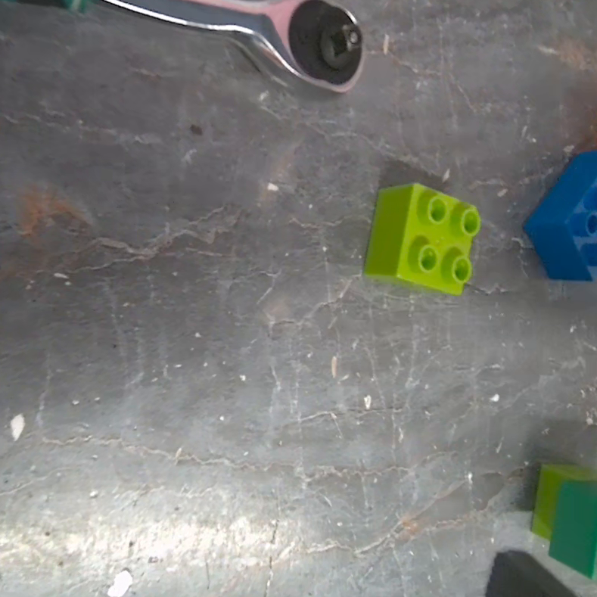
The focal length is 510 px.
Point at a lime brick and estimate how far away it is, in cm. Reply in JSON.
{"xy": [426, 227], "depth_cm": 17.9}
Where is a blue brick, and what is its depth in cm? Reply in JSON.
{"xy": [577, 227], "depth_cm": 21.3}
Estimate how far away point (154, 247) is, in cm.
16.0
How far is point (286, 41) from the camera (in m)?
0.155
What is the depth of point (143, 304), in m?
0.160
